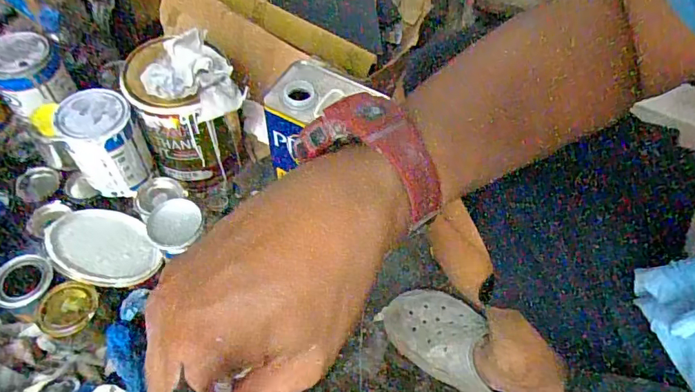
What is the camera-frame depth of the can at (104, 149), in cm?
73.3
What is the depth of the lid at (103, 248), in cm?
69.2
